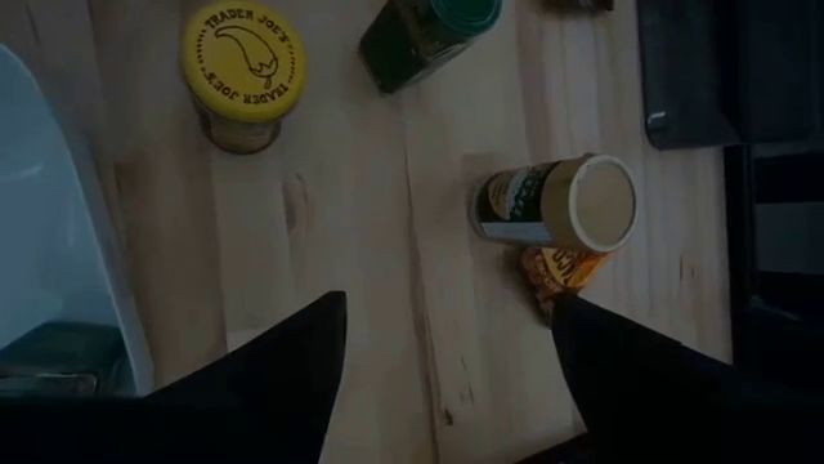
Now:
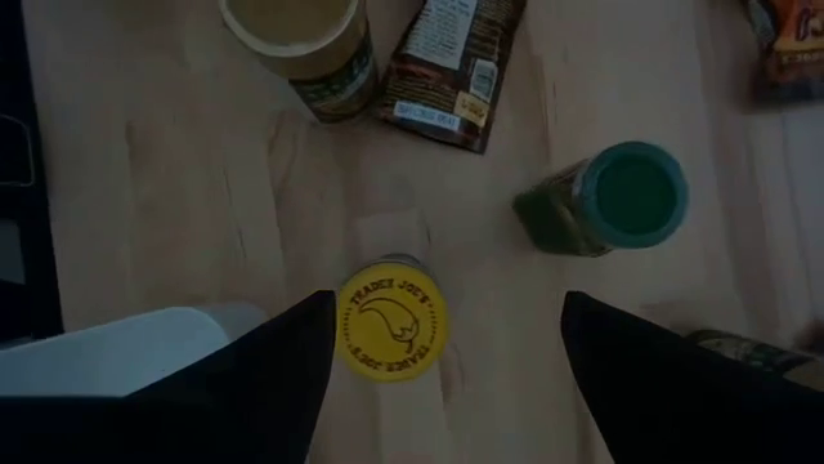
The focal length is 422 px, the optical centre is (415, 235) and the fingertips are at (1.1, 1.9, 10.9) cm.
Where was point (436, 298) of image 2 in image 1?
[296, 41]
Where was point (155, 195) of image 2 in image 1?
out of view
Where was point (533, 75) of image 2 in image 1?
out of view
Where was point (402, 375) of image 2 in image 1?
[259, 110]
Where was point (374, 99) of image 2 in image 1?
out of view
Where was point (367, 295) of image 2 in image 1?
[224, 21]
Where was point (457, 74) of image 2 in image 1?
out of view
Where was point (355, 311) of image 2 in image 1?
[210, 34]
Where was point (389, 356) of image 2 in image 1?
[246, 88]
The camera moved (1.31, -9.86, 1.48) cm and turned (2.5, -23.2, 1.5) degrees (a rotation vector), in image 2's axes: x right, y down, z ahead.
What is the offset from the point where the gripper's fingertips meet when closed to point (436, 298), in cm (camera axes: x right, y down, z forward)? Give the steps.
Match in image 1: (296, 41)
Lens distortion: small
Corrected for the turn = (296, 41) rotated by (-2.5, 23.2, -1.5) degrees = (466, 69)
Parallax in y = 69 - 298 = -229 px
Pixels from centre = 69 - 235 = -166 px
Depth = (focal length * move down - pixels from centre * move ahead) / parallax = (422 * (-9.86) - (-166) * 1.48) / (-229) = (-4160.92 - (-245.68)) / (-229) = -3915.24 / (-229) = 17.1 cm
Right of the camera = (x - centre x) * depth / focal length = (436 - 415) * 17.1 / 422 = 0.9 cm
Down from the camera = (y - centre y) * depth / focal length = (298 - 235) * 17.1 / 422 = 2.6 cm
Offset = (right, down, depth) - fingertips = (0.9, 2.6, 17.1) - (1.1, 1.9, 10.9) = (-0.2, 0.7, 6.2) cm
Would the fingertips close on that exact spot? no
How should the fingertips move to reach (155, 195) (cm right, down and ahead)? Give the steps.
Match in image 1: out of view, so can't triangulate
Depth ≈ 27.8 cm
Right of the camera ≈ -17.3 cm
Down from the camera ≈ -2.7 cm
Offset = (right, down, depth) - fingertips = (-17.3, -2.7, 27.8) - (1.1, 1.9, 10.9) = (-18.4, -4.6, 16.9) cm
Would the fingertips close on that exact spot? no
